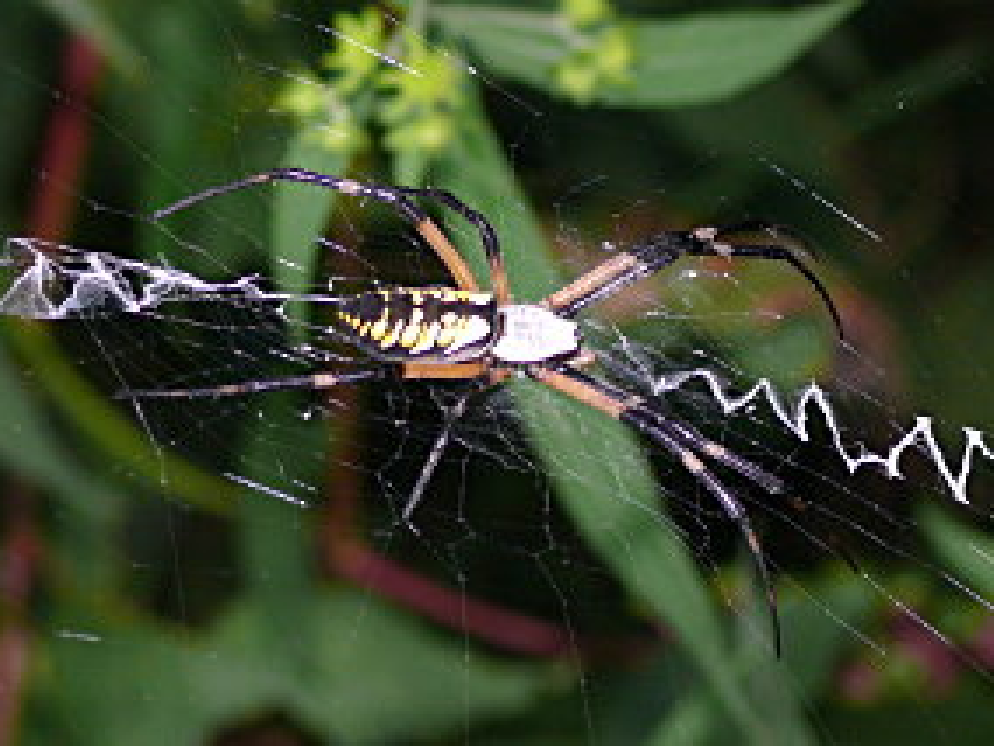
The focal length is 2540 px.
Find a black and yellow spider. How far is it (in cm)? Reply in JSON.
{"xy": [516, 337], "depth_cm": 22.7}
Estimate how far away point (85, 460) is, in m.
0.243
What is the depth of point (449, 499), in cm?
24.0
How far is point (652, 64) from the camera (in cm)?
22.6
